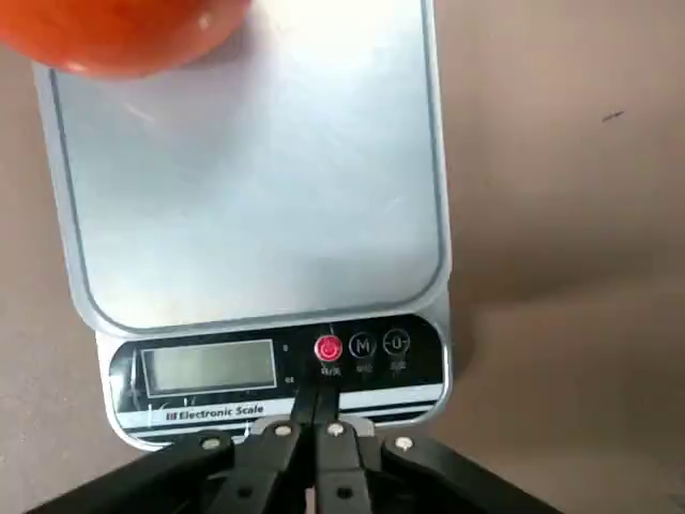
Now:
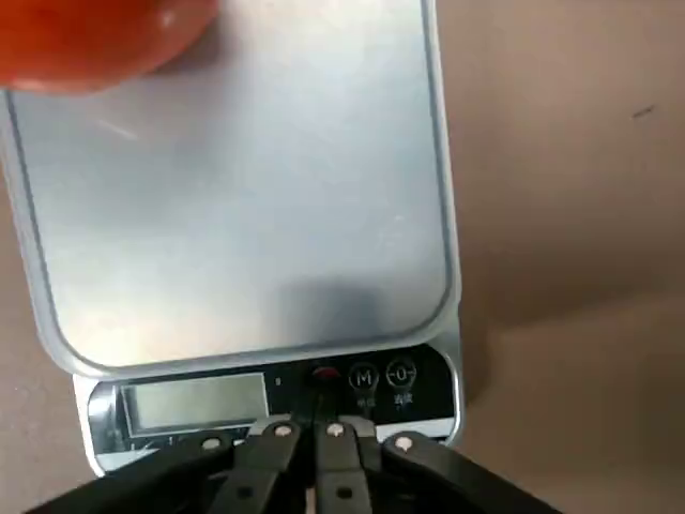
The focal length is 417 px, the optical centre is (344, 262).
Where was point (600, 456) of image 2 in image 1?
[574, 426]
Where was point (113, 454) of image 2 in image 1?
[132, 413]
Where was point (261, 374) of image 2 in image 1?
[270, 340]
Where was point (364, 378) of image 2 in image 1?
[363, 346]
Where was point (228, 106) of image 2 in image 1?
[248, 97]
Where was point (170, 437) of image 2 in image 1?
[185, 398]
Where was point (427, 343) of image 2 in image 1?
[420, 313]
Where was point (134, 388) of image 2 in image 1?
[152, 351]
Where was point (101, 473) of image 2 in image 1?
[120, 431]
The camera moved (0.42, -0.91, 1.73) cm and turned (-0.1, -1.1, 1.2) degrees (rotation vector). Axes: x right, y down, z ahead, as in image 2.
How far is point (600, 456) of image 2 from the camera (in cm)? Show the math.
Match in image 1: (574, 426)
Lens distortion: small
Without the rotation = (574, 426) rotated by (0.1, 1.1, -1.2) degrees = (588, 422)
Shift in y = 422 - 456 = -34 px
Pixels from centre = 422 - 262 = 160 px
Depth = (focal length · move down - pixels from centre · move ahead) / shift = (417 · (-0.91) - 160 · 1.73) / (-34) = (-379.47 - 276.8) / (-34) = -656.27 / (-34) = 19.3 cm
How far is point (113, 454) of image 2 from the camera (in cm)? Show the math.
Match in image 1: (132, 413)
Lens distortion: small
Without the rotation = (132, 413) rotated by (0.1, 1.1, -1.2) degrees = (145, 415)
Shift in y = 415 - 454 = -39 px
Pixels from centre = 415 - 262 = 153 px
Depth = (focal length · move down - pixels from centre · move ahead) / shift = (417 · (-0.91) - 153 · 1.73) / (-39) = (-379.47 - 264.69) / (-39) = -644.16 / (-39) = 16.5 cm
